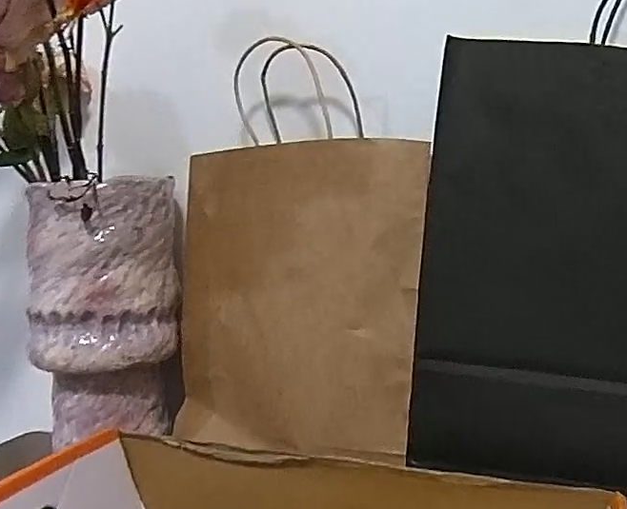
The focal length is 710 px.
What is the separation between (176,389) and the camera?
23.71 inches

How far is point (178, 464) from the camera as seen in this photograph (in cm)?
44.8

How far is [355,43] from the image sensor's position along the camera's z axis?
0.557 meters

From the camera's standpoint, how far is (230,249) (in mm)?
548

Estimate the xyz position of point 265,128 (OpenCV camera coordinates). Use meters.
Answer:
(-0.043, -0.106, 0.591)

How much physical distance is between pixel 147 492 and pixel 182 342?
14.8cm

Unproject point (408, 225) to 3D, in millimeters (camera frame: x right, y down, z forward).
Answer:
(64, -21, 486)

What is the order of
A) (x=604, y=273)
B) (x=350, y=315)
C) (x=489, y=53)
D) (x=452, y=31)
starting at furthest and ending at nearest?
(x=452, y=31), (x=350, y=315), (x=489, y=53), (x=604, y=273)

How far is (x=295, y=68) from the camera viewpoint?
578mm

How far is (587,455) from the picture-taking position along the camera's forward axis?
380 mm

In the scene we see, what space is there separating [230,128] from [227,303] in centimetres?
15.8

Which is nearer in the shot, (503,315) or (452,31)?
(503,315)

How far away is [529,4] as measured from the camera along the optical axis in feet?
1.636

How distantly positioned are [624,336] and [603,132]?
0.120m

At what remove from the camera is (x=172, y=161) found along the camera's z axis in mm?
630

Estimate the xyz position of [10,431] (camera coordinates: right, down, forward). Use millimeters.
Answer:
(-358, 179, 751)

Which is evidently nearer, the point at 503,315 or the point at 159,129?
the point at 503,315

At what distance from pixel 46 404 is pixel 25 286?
0.127 metres

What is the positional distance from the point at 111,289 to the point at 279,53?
232 millimetres

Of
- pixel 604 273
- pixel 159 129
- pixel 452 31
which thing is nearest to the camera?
pixel 604 273

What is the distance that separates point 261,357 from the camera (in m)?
0.516

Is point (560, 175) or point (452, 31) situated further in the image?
point (452, 31)

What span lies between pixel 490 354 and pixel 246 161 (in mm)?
249
